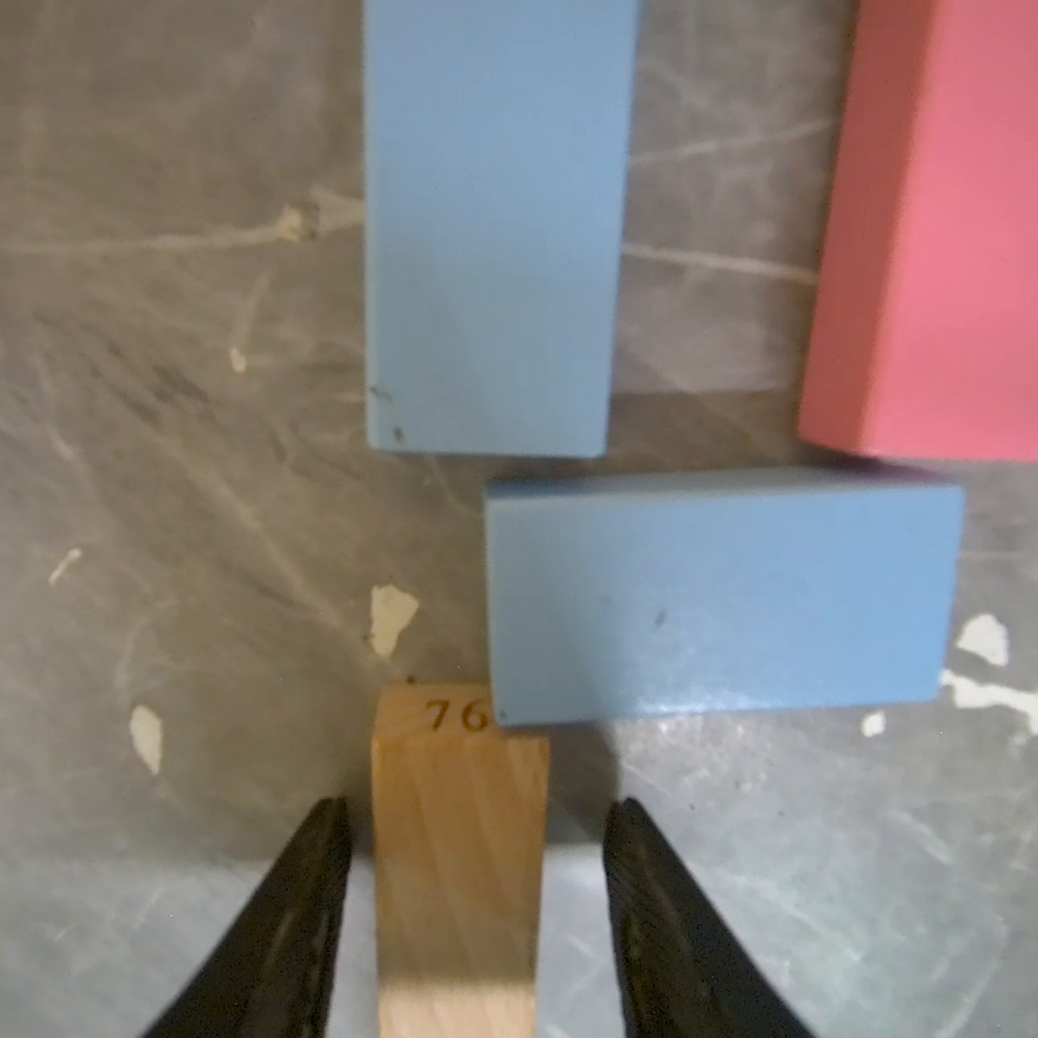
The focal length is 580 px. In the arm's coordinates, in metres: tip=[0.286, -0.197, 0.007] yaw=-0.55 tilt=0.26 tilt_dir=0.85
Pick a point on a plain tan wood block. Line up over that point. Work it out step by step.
Plain tan wood block: at (458, 889)
Going straight down, the gripper lands at: (467, 831)
Gap right in the picture ≈ -0.001 m
Gap up in the picture ≈ 0.000 m
Picture right, in the arm's axes = (cos(yaw), sin(yaw)) = (cos(-0.55), sin(-0.55)) = (0.853, -0.523)
Picture up, in the arm's axes = (-sin(yaw), cos(yaw)) = (0.523, 0.853)
Move = gap right × picture right + gap up × picture up = -0.001 × (0.853, -0.523) + 0.000 × (0.523, 0.853) = (-0.001, 0.001) m
Goal = tip + move = (0.286, -0.197) + (-0.001, 0.001) = (0.285, -0.196) m
Length of the move = √((-0.001)² + 0.001²) = 0.001 m
Already lined up (within 0.02 m)? 0.001 < 0.02, so yes
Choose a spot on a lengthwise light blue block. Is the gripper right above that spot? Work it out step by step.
Lengthwise light blue block: at (490, 226)
Going straight down, the gripper lands at: (467, 831)
Gap right in the picture ≈ 0.002 m
Gap up in the picture ≈ 0.085 m
Picture right, in the arm's axes = (cos(yaw), sin(yaw)) = (cos(-0.55), sin(-0.55)) = (0.853, -0.523)
Picture up, in the arm's axes = (-sin(yaw), cos(yaw)) = (0.523, 0.853)
Move = gap right × picture right + gap up × picture up = 0.002 × (0.853, -0.523) + 0.085 × (0.523, 0.853) = (0.046, 0.071) m
Goal = tip + move = (0.286, -0.197) + (0.046, 0.071) = (0.332, -0.126) m
Length of the move = √(0.046² + 0.071²) = 0.085 m
Lined up (within 0.02 m)? 0.085 ≥ 0.02, so no
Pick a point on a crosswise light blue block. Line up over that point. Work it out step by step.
Crosswise light blue block: at (719, 596)
Going straight down, the gripper lands at: (467, 831)
Gap right in the picture ≈ 0.032 m
Gap up in the picture ≈ 0.043 m
Picture right, in the arm's axes = (cos(yaw), sin(yaw)) = (cos(-0.55), sin(-0.55)) = (0.853, -0.523)
Picture up, in the arm's axes = (-sin(yaw), cos(yaw)) = (0.523, 0.853)
Move = gap right × picture right + gap up × picture up = 0.032 × (0.853, -0.523) + 0.043 × (0.523, 0.853) = (0.050, 0.020) m
Goal = tip + move = (0.286, -0.197) + (0.050, 0.020) = (0.336, -0.177) m
Length of the move = √(0.050² + 0.020²) = 0.054 m
Already lined up (within 0.02 m)? 0.054 ≥ 0.02, so no
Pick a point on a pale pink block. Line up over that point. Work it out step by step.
Pale pink block: at (979, 226)
Going straight down, the gripper lands at: (467, 831)
Gap right in the picture ≈ 0.058 m
Gap up in the picture ≈ 0.085 m
Picture right, in the arm's axes = (cos(yaw), sin(yaw)) = (cos(-0.55), sin(-0.55)) = (0.853, -0.523)
Picture up, in the arm's axes = (-sin(yaw), cos(yaw)) = (0.523, 0.853)
Move = gap right × picture right + gap up × picture up = 0.058 × (0.853, -0.523) + 0.085 × (0.523, 0.853) = (0.094, 0.042) m
Goal = tip + move = (0.286, -0.197) + (0.094, 0.042) = (0.380, -0.155) m
Length of the move = √(0.094² + 0.042²) = 0.103 m
Already lined up (within 0.02 m)? 0.103 ≥ 0.02, so no
